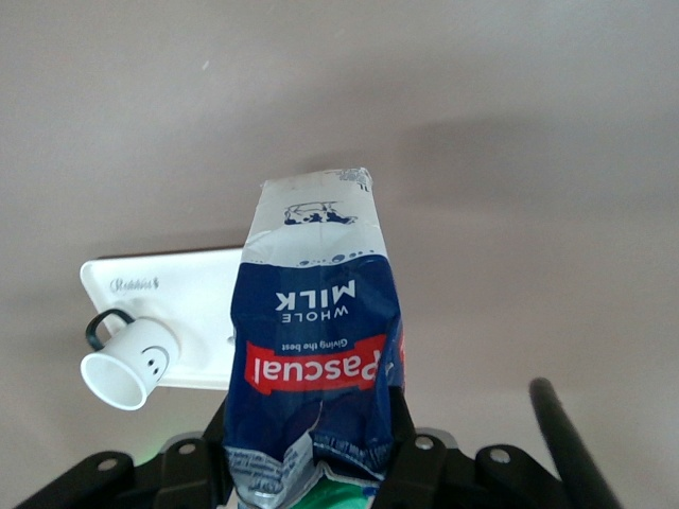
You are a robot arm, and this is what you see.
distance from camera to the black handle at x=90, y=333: 52 cm
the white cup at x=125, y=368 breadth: 11 cm
